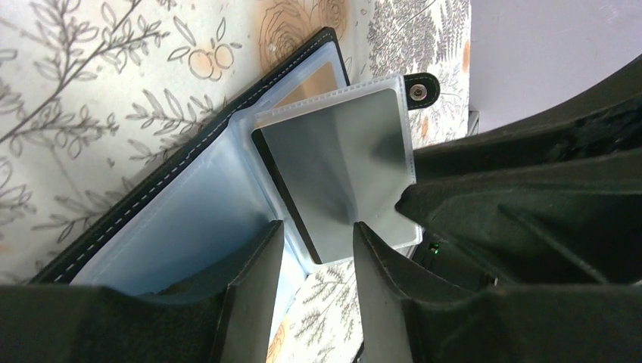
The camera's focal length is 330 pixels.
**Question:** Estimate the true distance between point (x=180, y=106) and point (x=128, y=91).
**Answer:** 1.6 cm

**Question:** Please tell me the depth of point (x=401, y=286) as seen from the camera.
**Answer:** 7.4 cm

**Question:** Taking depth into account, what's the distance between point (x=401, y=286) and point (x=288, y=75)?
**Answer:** 10.5 cm

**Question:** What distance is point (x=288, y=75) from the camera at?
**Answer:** 14.4 cm

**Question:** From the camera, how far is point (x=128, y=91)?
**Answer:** 9.1 cm

